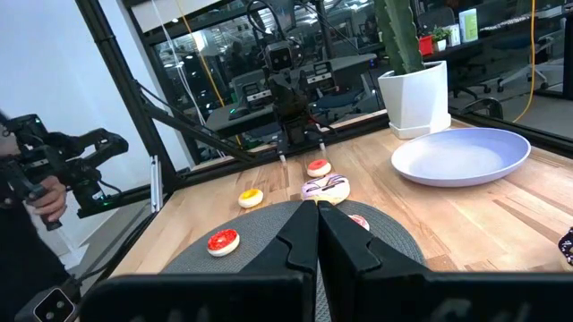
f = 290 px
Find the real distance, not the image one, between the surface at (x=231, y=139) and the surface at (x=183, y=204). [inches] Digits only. 21.1
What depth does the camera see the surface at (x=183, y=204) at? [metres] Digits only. 0.677
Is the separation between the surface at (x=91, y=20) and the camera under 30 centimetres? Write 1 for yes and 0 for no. 0
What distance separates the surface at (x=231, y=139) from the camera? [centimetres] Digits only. 117.8
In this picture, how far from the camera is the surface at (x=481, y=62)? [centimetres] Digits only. 345.5
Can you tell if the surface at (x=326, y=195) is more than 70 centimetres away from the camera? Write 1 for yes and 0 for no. 0
